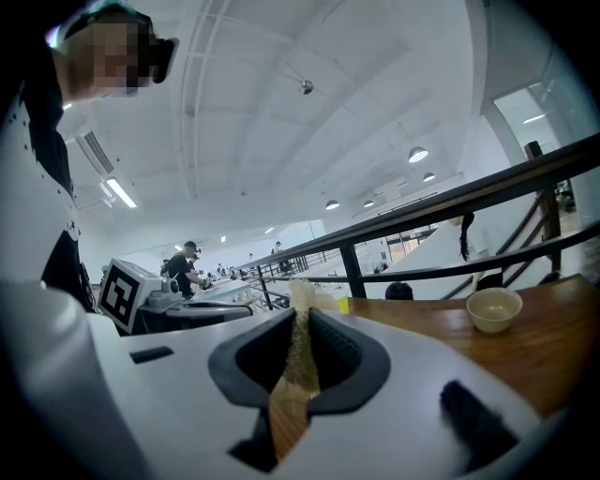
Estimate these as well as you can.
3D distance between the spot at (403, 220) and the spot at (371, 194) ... 5.74 meters
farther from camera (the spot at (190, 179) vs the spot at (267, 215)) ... The spot at (267, 215)
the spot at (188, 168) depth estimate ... 2.52 meters
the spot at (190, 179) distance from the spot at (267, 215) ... 2.46 meters
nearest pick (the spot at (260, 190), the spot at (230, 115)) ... The spot at (230, 115)
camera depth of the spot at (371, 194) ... 5.25 meters
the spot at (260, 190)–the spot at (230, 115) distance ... 2.52 meters
